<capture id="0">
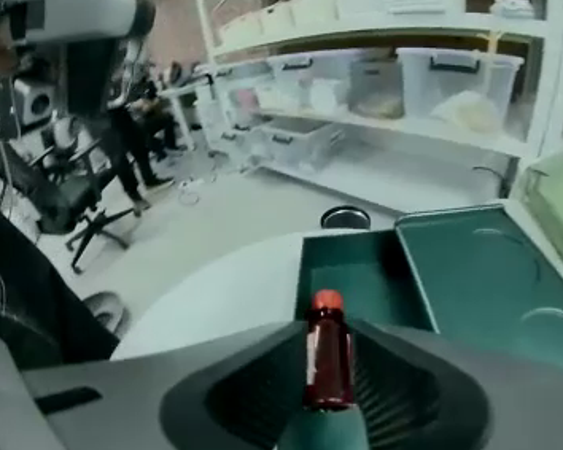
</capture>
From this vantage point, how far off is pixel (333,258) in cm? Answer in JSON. {"estimate_cm": 28.7}
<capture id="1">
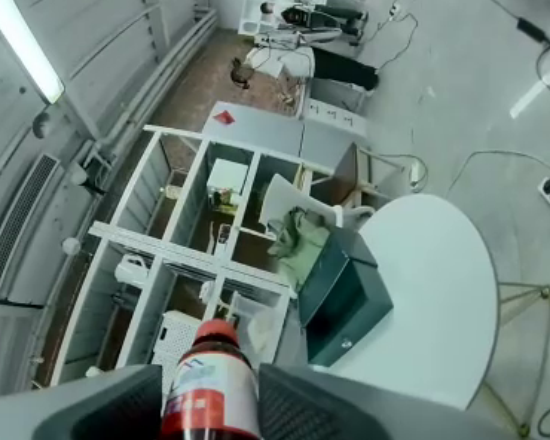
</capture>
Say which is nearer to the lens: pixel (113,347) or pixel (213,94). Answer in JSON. {"estimate": "pixel (113,347)"}
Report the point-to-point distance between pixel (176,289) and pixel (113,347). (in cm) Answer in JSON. {"estimate_cm": 78.0}
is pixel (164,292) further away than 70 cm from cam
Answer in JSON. {"estimate": true}
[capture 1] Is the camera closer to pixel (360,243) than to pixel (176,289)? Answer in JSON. {"estimate": true}
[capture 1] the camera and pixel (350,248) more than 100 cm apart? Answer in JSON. {"estimate": false}
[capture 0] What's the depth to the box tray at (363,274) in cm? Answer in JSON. {"estimate_cm": 27.9}
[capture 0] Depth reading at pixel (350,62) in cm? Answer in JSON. {"estimate_cm": 84.8}
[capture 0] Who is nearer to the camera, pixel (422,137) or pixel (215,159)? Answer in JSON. {"estimate": "pixel (422,137)"}
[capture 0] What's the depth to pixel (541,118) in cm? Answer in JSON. {"estimate_cm": 44.6}
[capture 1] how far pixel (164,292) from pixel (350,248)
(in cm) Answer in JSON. {"estimate_cm": 155.8}
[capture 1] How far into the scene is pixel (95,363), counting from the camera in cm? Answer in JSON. {"estimate_cm": 123.5}
